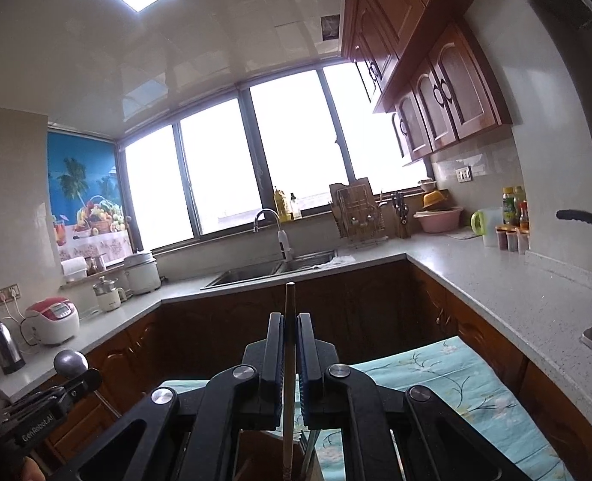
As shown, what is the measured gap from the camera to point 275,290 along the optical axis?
133.3 cm

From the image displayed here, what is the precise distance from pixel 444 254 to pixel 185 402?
1189 millimetres

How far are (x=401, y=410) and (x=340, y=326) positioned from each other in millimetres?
1349

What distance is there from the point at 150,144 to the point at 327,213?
1.751 m

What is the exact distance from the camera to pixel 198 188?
6.919ft

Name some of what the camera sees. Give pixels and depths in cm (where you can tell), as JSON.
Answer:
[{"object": "wooden chopstick", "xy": [290, 301]}, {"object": "spoon", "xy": [71, 363], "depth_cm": 15.1}, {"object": "kettle", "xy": [7, 346]}]

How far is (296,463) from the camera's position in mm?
198

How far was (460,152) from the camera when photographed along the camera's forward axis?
4.385 ft

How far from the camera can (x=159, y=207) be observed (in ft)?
7.076

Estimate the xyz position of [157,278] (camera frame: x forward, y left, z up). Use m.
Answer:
(1.827, 1.065, -0.284)

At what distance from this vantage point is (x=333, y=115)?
1.896 meters

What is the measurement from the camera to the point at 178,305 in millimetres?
1414

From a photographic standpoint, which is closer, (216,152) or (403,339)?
(403,339)

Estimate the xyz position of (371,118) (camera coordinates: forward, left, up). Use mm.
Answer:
(1872, -601, 967)

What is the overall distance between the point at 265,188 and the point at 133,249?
1376mm

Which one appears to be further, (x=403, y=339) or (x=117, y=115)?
(x=117, y=115)

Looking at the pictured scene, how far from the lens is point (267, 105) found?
6.416 ft
